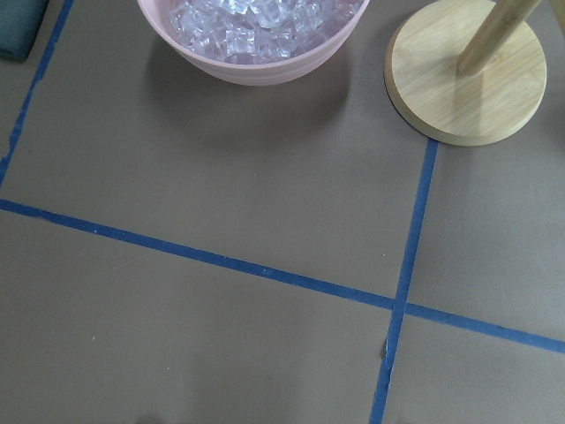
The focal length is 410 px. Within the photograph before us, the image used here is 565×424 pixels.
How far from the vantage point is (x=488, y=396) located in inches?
13.40

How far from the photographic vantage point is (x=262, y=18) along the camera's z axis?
1.147ft

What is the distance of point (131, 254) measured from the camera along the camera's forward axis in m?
0.375

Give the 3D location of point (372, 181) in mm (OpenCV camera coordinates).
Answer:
(82, -27, 378)

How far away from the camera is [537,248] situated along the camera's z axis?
361 mm

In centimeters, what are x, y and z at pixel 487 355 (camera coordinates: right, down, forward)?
(17.3, 12.3, 34.6)

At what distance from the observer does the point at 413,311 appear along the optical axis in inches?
13.99

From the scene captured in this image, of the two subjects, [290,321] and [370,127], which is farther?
[370,127]

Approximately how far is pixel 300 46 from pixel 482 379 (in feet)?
1.048

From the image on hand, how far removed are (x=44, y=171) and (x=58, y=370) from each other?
18.5cm

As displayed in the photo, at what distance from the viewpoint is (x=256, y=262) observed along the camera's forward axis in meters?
0.369

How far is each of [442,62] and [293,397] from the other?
33.0cm

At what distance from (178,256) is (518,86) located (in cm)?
34.7

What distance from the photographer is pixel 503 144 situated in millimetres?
379

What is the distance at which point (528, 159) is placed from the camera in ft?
1.233

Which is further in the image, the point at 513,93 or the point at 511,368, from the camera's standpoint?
the point at 513,93

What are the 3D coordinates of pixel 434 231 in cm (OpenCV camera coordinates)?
(13.6, 1.9, 36.7)

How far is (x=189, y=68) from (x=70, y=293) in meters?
0.242

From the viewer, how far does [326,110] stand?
393 millimetres

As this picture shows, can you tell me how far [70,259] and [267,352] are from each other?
0.656ft

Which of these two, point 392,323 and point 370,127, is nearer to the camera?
point 392,323
